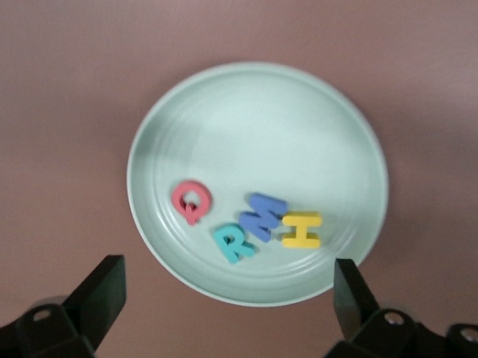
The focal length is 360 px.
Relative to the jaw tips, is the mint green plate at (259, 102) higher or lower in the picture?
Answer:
higher
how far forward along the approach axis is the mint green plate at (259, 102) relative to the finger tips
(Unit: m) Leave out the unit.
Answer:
0.118
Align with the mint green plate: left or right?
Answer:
right
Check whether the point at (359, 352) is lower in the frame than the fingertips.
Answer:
yes
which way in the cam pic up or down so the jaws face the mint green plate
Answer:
up
